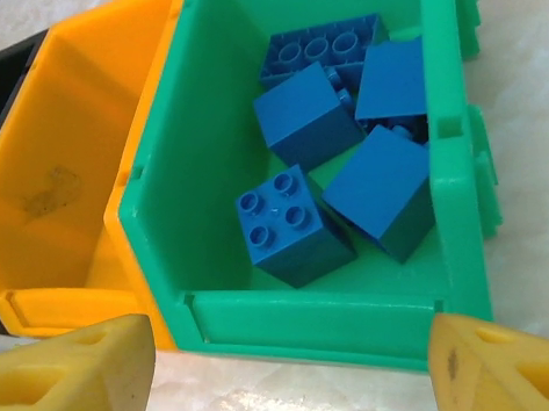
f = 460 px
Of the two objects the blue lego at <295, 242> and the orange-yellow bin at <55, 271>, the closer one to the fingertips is the blue lego.
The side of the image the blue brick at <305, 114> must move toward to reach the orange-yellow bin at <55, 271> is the left.
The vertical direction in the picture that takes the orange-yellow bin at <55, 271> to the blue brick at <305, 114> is up.
